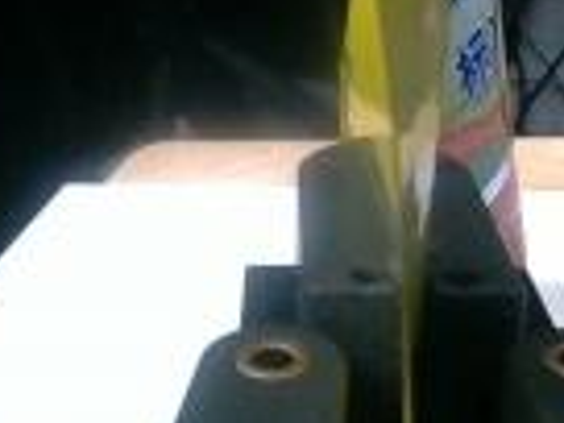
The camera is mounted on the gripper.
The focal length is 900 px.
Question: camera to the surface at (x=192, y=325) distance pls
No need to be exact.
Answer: It's about 44 centimeters away.

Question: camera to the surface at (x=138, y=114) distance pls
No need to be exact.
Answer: It's about 143 centimeters away.

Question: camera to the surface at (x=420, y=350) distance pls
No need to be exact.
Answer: It's about 8 centimeters away.

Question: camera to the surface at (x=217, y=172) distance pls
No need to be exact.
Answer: It's about 55 centimeters away.

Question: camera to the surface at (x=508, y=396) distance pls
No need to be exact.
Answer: It's about 7 centimeters away.

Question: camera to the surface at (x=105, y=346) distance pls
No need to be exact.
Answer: It's about 45 centimeters away.

